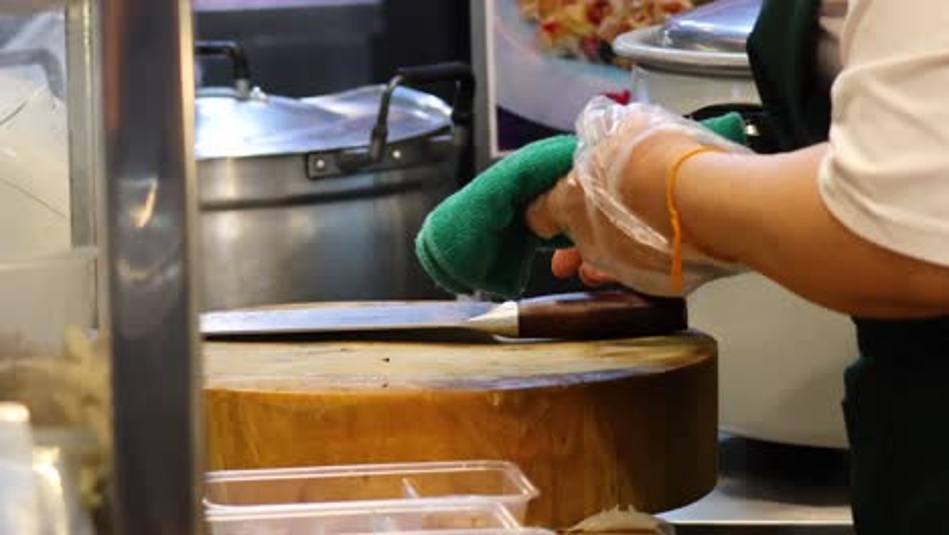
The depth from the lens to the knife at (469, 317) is 160.4 cm.
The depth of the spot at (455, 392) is 142.0 cm.
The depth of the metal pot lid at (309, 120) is 225.3 cm.
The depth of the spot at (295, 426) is 142.4 cm.
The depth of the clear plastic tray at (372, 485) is 135.3 cm.
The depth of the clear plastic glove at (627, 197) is 140.4 cm.
